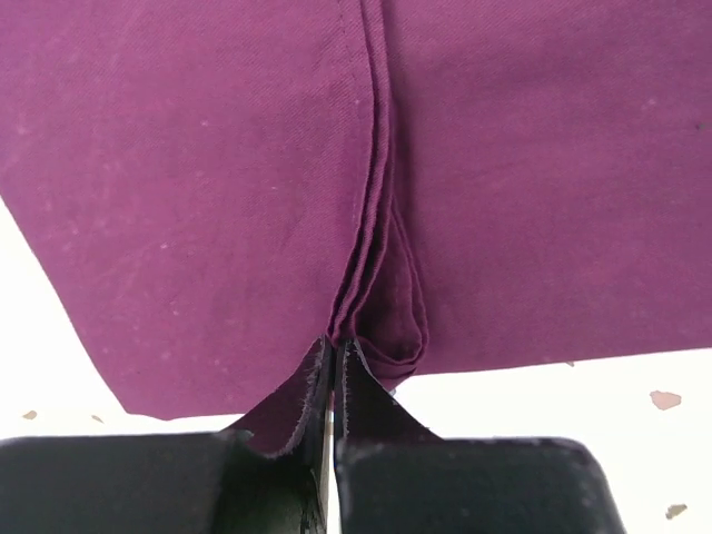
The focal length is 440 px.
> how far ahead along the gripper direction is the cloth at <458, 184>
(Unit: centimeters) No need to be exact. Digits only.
3
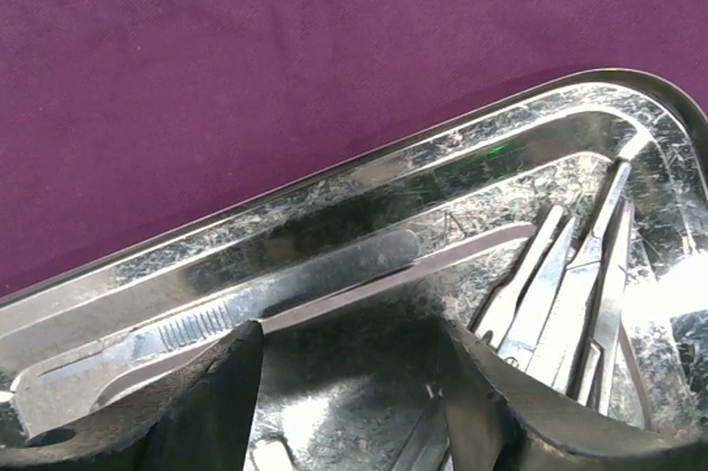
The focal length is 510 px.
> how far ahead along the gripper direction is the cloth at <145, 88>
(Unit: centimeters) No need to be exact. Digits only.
5
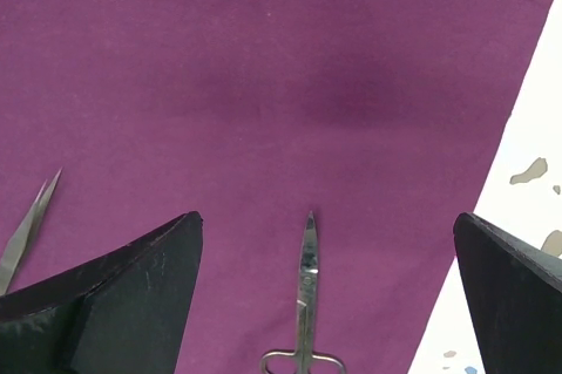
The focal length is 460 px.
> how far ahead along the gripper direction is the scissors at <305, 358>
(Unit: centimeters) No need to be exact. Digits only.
1
